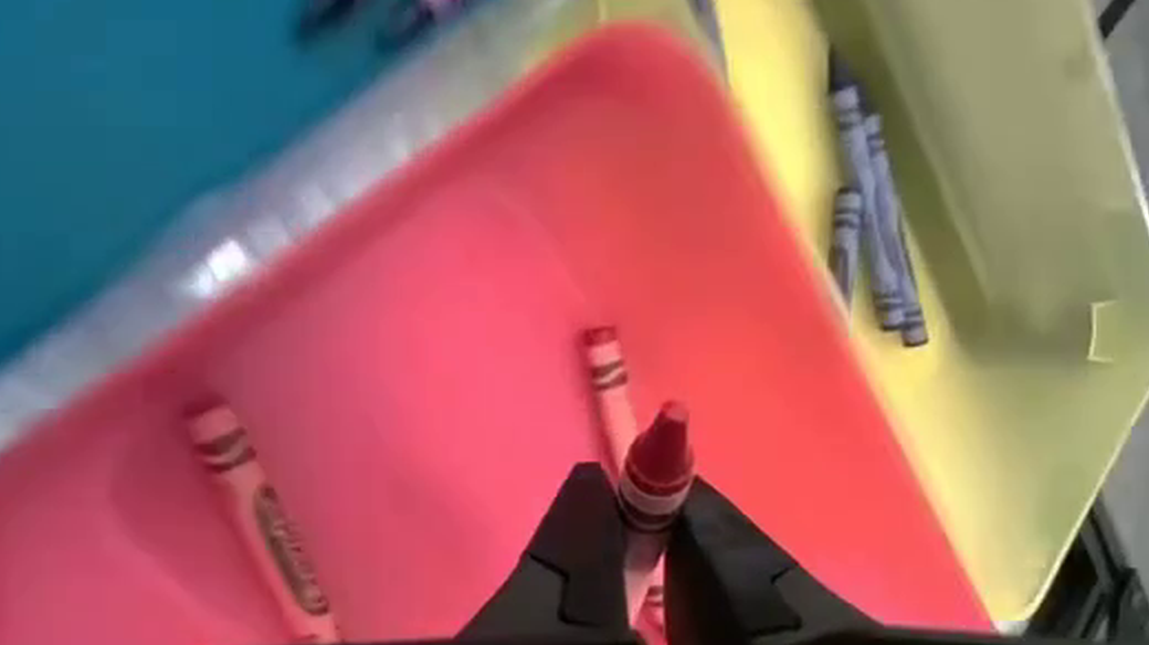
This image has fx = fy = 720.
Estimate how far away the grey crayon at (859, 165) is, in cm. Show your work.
Real size ≈ 8.8 cm
Edges: (836, 55), (893, 327)
Size in pixels = sqrt((893 - 836)^2 + (327 - 55)^2) = 278 px
Distance from the camera = focal length * real size / size in pixels = 720 * 8.8 / 278 = 22.8 cm
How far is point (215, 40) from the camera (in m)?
0.136
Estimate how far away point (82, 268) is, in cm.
12.5
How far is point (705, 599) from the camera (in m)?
0.073
